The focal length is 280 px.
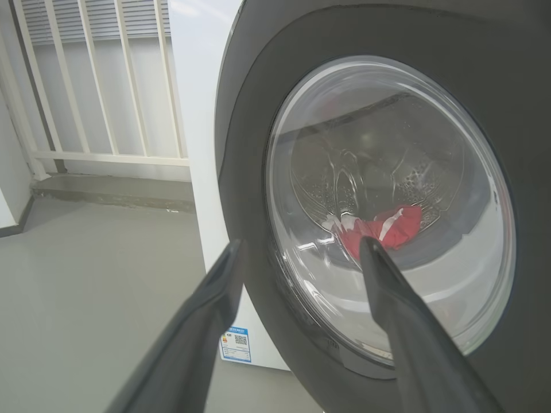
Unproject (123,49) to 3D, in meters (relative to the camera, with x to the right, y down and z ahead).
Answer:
(-0.578, -0.597, 1.078)

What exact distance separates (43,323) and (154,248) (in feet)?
1.263

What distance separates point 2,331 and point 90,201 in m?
0.828

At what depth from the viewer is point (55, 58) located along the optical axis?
3.857 feet

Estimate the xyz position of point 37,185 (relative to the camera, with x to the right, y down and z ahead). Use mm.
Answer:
(-1165, -103, 1432)

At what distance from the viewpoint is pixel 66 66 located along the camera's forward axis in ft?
3.848

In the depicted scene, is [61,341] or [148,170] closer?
[61,341]

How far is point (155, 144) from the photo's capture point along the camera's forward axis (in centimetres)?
125.9

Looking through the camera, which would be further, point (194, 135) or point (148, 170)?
point (148, 170)

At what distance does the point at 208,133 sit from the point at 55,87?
49.37 inches

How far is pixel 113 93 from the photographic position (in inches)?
46.59

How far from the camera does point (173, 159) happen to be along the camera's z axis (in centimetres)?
126.6

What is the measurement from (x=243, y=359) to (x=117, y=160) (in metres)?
1.090

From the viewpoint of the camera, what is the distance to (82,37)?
110.0 centimetres

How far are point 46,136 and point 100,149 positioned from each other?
287 millimetres

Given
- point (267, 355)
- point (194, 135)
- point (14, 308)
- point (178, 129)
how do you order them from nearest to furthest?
point (194, 135) < point (267, 355) < point (14, 308) < point (178, 129)

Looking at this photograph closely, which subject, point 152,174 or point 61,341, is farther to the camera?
point 152,174

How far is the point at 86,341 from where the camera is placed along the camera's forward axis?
2.367 feet

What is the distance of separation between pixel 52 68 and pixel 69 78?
88mm

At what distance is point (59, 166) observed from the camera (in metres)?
1.475

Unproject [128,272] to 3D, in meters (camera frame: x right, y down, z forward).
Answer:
(-0.483, 0.218, 0.967)

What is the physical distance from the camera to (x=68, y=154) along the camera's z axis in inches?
53.67

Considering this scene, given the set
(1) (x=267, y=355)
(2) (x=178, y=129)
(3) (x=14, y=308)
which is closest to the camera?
(1) (x=267, y=355)
